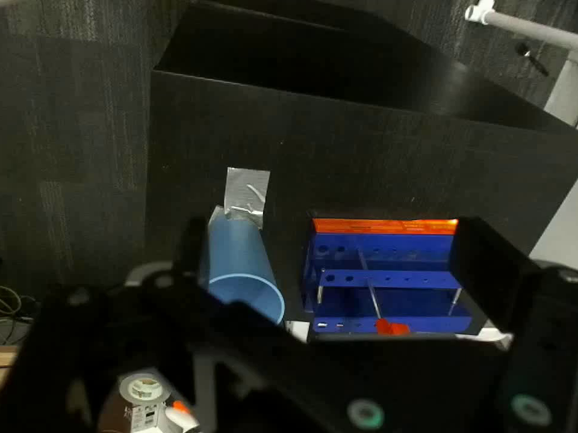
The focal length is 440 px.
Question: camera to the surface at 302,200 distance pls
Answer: Around 535 millimeters

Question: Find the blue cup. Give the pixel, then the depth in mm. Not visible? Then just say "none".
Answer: 238,249, 459 millimeters

